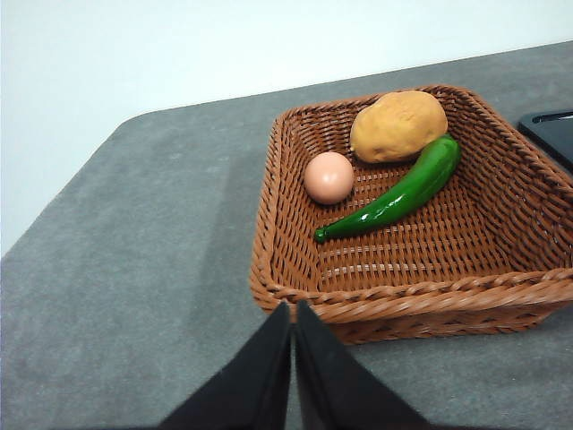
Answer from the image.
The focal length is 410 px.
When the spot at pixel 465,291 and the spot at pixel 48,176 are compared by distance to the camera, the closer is the spot at pixel 465,291.
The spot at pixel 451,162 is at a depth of 345 mm.
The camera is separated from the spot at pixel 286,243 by 269 mm.
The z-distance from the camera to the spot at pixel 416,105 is 370 mm.
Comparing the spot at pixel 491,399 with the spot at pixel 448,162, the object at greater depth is the spot at pixel 448,162.
